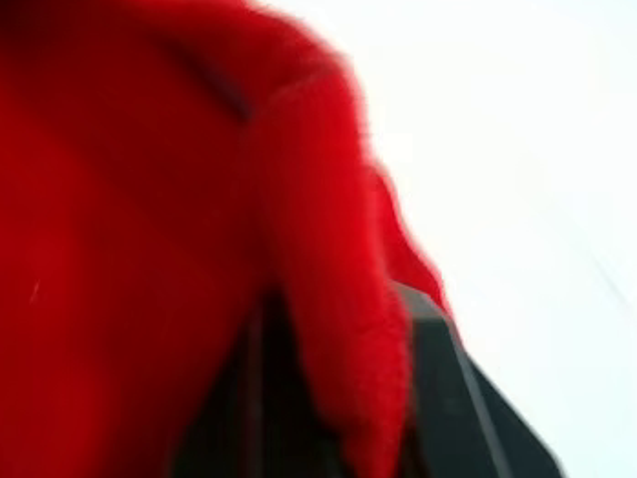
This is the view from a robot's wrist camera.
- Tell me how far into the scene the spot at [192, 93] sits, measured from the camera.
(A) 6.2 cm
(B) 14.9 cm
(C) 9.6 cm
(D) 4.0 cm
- (C)
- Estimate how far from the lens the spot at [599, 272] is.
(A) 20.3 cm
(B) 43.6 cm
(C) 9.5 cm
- (A)
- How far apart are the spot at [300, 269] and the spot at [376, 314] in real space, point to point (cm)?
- 0.8 cm
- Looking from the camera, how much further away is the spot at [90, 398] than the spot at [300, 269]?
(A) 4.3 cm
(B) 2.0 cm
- (B)
